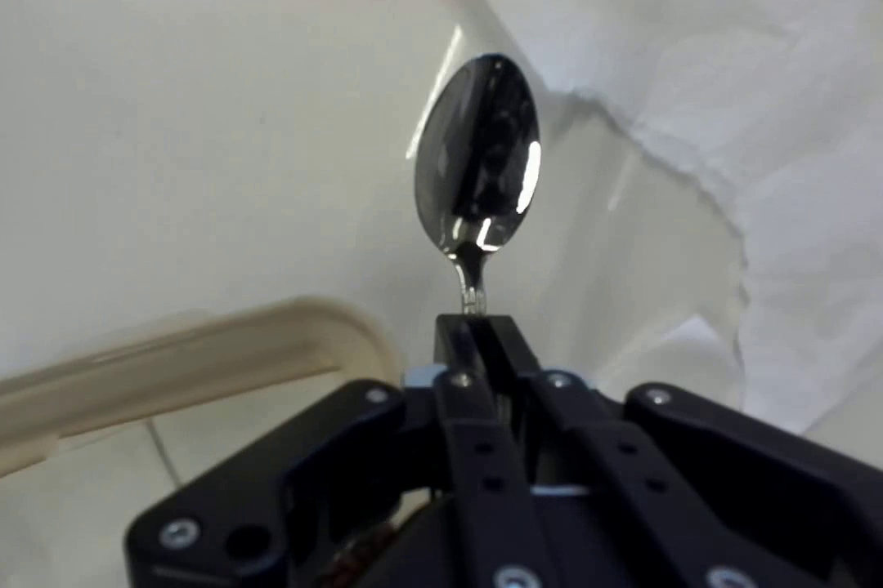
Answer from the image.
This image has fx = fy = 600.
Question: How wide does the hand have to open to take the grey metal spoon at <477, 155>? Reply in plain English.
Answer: The grey metal spoon at <477, 155> is approximately 3.4 centimetres in width.

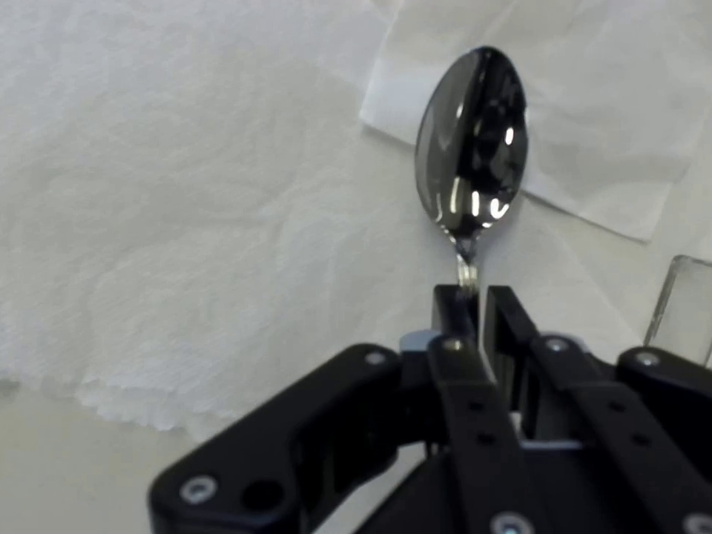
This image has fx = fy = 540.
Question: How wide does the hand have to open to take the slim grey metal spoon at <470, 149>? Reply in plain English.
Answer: The slim grey metal spoon at <470, 149> is approximately 3.4 centimetres in width.

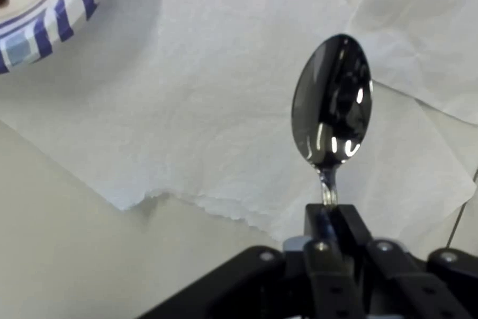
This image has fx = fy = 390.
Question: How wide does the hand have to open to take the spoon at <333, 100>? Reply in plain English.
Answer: The spoon at <333, 100> is approximately 3.3 centimetres in width.

